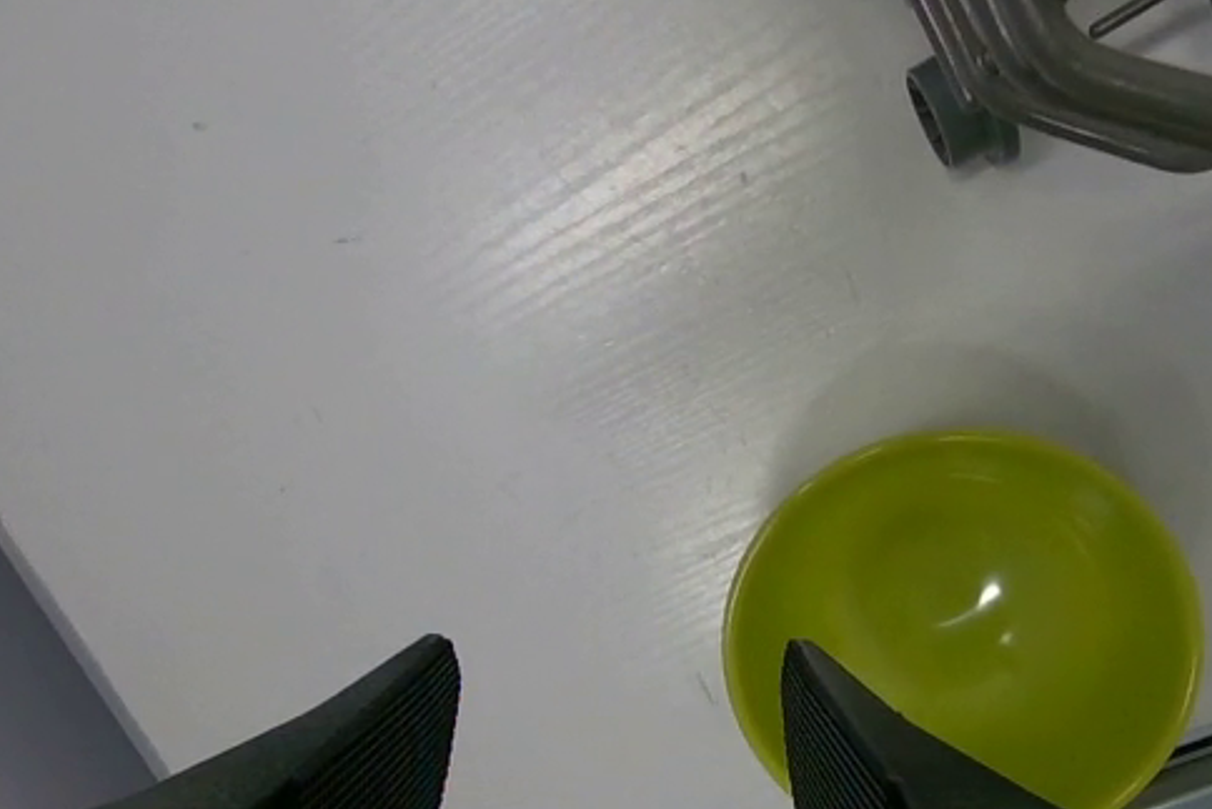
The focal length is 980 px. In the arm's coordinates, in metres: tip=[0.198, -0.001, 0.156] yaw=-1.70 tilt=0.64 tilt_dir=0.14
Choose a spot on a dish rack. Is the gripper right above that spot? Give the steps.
Dish rack: pixel (1017, 66)
Where the gripper would land: (737, 470)
Offset right in the picture ≈ 0.057 m
Offset up in the picture ≈ 0.090 m
Picture right, in the arm's axes = (cos(yaw), sin(yaw)) = (cos(-1.70), sin(-1.70)) = (-0.129, -0.992)
Picture up, in the arm's axes = (-sin(yaw), cos(yaw)) = (0.992, -0.129)
Move = offset right · picture right + offset up · picture up = 0.057 · (-0.129, -0.992) + 0.090 · (0.992, -0.129) = (0.082, -0.068) m
Target = tip + move = (0.198, -0.001) + (0.082, -0.068) = (0.280, -0.069) m
Distance to move = √(0.082² + (-0.068)²) = 0.107 m
Lined up (within 0.02 m)? 0.107 ≥ 0.02, so no
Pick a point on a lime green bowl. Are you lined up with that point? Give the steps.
Lime green bowl: pixel (990, 579)
Where the gripper would land: (737, 470)
Offset right in the picture ≈ 0.074 m
Offset up in the picture ≈ -0.026 m
Picture right, in the arm's axes = (cos(yaw), sin(yaw)) = (cos(-1.70), sin(-1.70)) = (-0.129, -0.992)
Picture up, in the arm's axes = (-sin(yaw), cos(yaw)) = (0.992, -0.129)
Move = offset right · picture right + offset up · picture up = 0.074 · (-0.129, -0.992) + (-0.026) · (0.992, -0.129) = (-0.035, -0.070) m
Target = tip + move = (0.198, -0.001) + (-0.035, -0.070) = (0.163, -0.071) m
Distance to move = √((-0.035)² + (-0.070)²) = 0.078 m
Lined up (within 0.02 m)? 0.078 ≥ 0.02, so no
